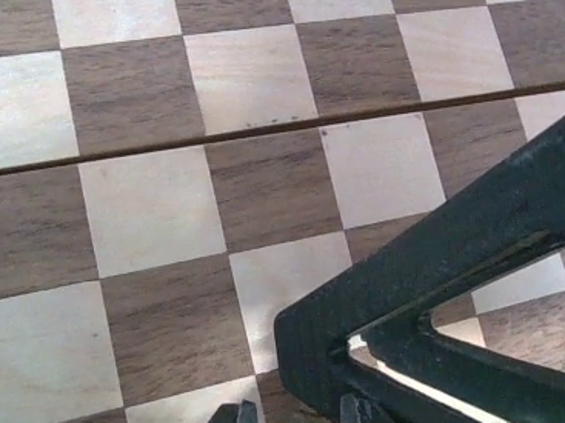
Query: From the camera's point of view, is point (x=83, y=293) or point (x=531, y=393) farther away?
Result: Point (x=83, y=293).
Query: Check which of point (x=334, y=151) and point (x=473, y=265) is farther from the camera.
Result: Point (x=334, y=151).
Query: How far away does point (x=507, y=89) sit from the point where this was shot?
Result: 17.5cm.
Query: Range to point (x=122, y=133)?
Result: 14.9cm.
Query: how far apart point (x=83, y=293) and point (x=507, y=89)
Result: 12.9cm.
